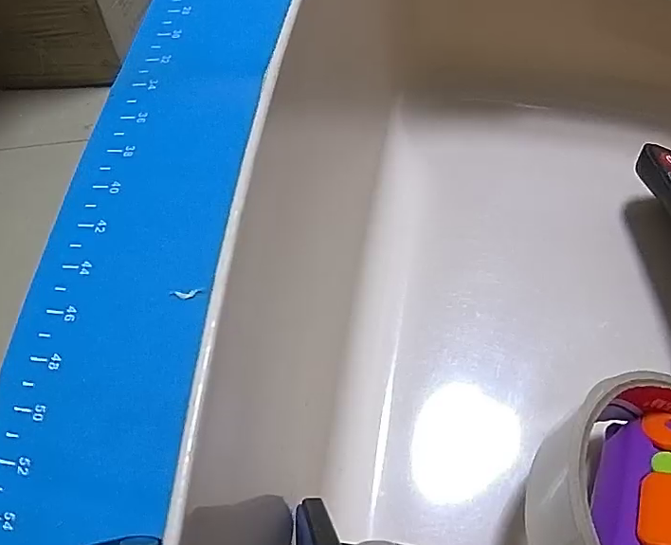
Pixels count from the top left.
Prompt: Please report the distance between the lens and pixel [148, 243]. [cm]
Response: Approximately 25.9 cm.

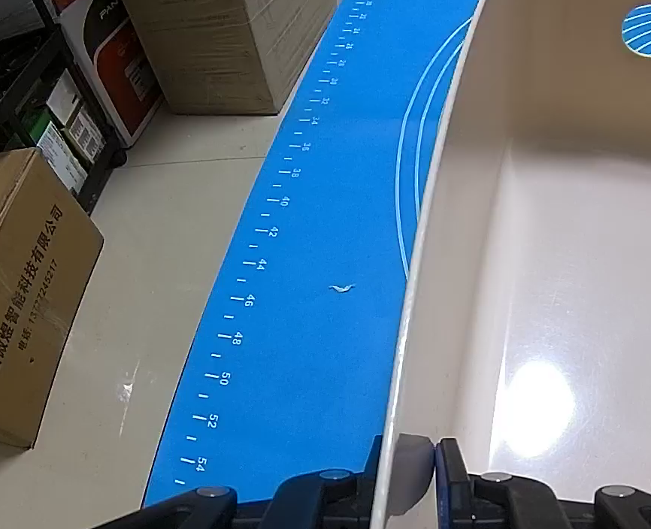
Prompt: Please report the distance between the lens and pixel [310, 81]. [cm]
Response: Approximately 34.5 cm.

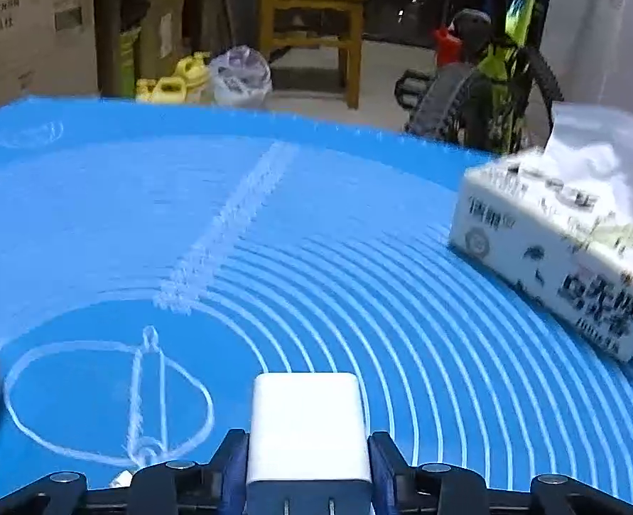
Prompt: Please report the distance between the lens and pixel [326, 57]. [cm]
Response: Approximately 246.7 cm.

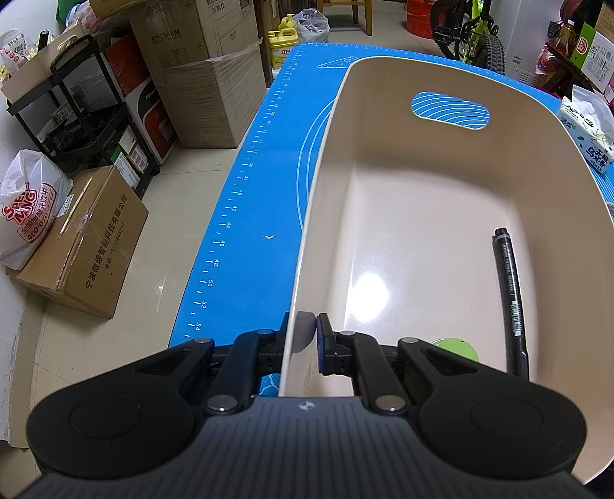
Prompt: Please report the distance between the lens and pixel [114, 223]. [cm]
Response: Approximately 68.7 cm.

